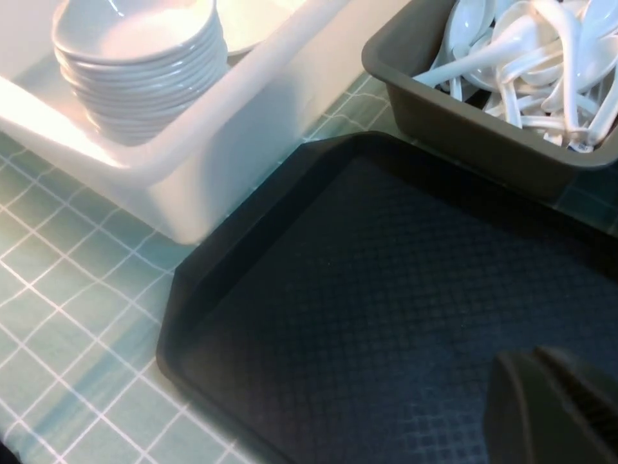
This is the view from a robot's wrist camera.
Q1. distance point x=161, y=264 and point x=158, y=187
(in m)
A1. I'd say 0.102 meters.

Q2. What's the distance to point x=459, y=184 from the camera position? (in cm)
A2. 53.6 centimeters.

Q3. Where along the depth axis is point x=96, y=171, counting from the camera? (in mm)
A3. 417 millimeters or so.

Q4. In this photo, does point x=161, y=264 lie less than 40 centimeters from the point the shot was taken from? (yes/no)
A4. No

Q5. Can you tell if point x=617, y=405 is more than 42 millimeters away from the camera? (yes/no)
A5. Yes

